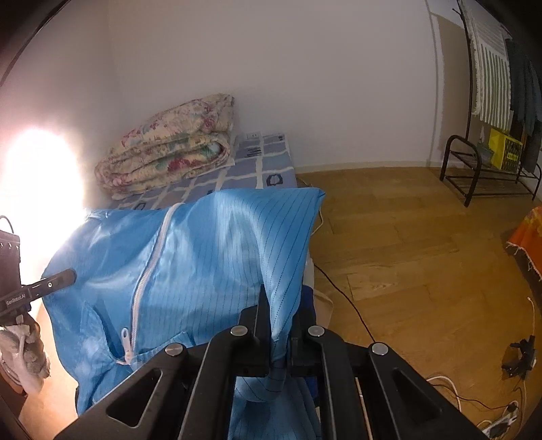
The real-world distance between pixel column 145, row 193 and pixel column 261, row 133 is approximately 73.7cm.
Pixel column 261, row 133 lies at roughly 114.9cm from the camera.
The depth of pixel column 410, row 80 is 89.7cm.
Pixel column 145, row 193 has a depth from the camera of 80.3cm.
